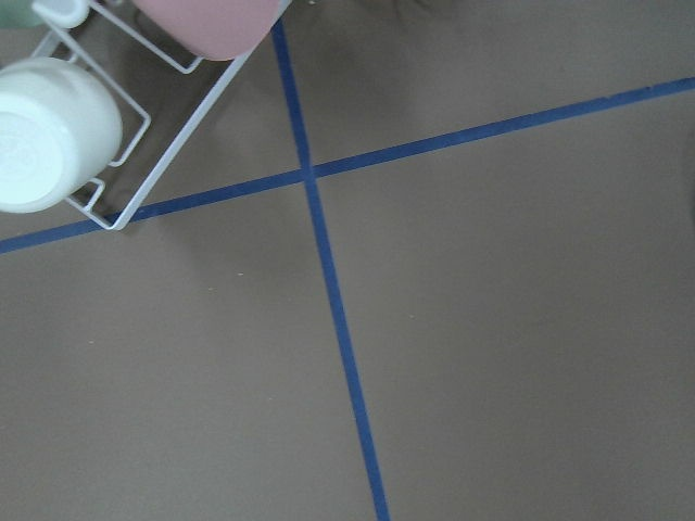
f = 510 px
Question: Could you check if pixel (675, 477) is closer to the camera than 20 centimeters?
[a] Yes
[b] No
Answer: b

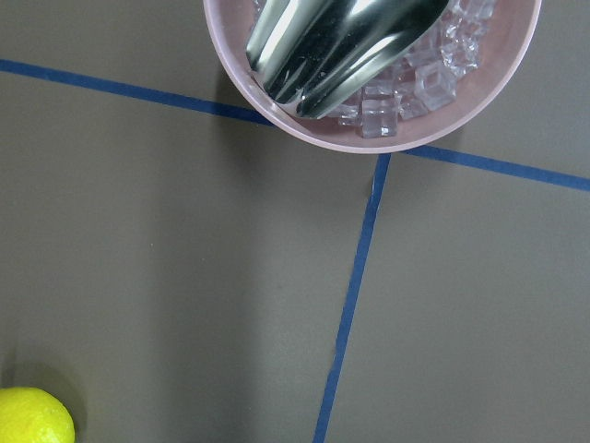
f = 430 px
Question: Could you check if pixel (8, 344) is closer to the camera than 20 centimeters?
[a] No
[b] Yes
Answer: a

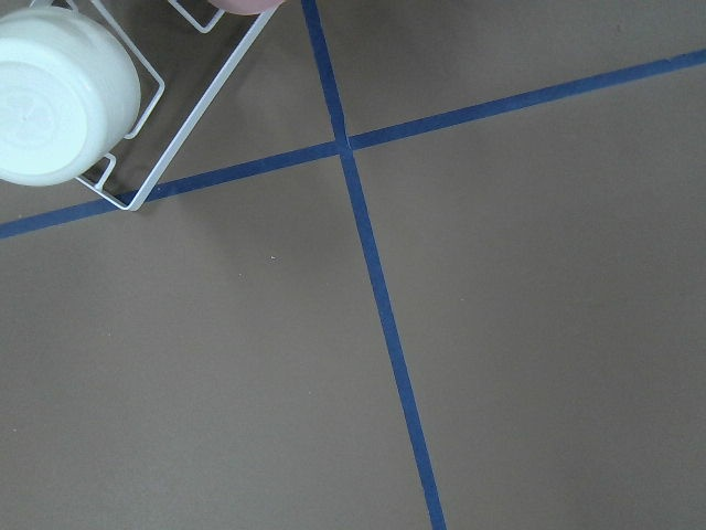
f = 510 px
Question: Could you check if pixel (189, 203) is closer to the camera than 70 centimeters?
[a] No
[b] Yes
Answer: b

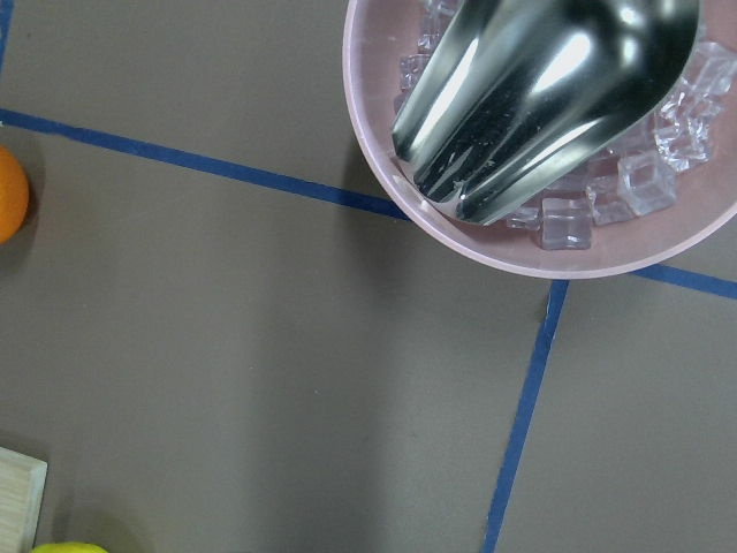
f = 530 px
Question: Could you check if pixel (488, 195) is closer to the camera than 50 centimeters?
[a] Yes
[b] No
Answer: a

